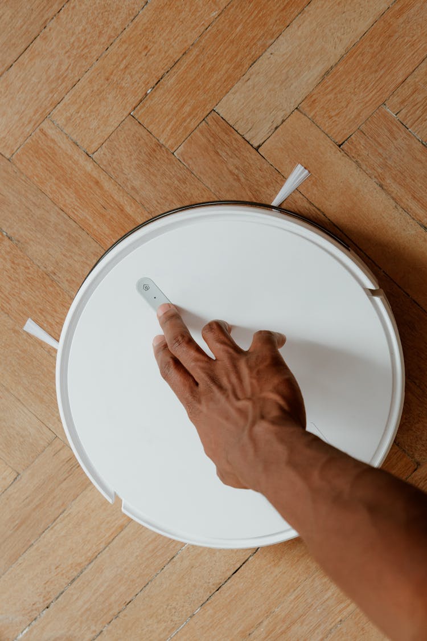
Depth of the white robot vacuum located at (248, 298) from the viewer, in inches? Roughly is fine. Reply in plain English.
Its depth is about 27 in.

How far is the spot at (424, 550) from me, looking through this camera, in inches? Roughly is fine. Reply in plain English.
It's roughly 17 in from the lens.

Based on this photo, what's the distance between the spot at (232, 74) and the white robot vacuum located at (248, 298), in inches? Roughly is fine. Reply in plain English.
Estimated: 11 in.

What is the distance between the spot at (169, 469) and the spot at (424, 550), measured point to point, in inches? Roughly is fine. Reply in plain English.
Approximately 13 in.

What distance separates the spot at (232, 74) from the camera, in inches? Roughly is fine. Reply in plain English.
31 in, roughly.

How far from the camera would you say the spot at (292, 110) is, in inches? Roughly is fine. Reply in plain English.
31 in, roughly.

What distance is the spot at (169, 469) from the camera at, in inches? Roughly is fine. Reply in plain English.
It's about 28 in away.

